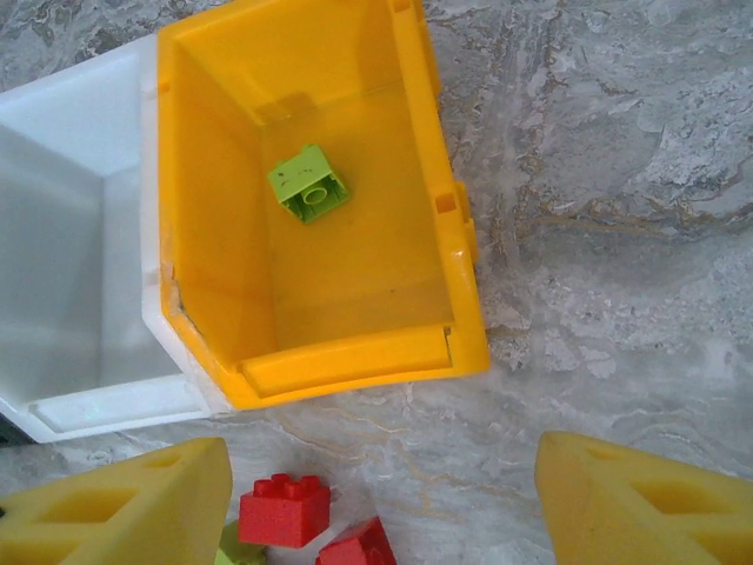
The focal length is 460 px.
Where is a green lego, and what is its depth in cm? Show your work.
Location: (307, 187)
Edges: (280, 203), (331, 170)
Apparent span = sqrt((331 - 280)^2 + (203 - 170)^2) = 61 px
Physical span: about 3.0 cm
Depth = focal length * physical span / apparent span = 460 * 3.0 / 61 = 22.6 cm
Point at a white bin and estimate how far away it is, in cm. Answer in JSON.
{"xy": [85, 371], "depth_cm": 26.8}
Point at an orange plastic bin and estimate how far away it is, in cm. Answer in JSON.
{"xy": [291, 311], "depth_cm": 24.8}
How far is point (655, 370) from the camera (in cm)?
19.8
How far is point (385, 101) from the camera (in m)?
0.259
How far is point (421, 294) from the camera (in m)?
0.232
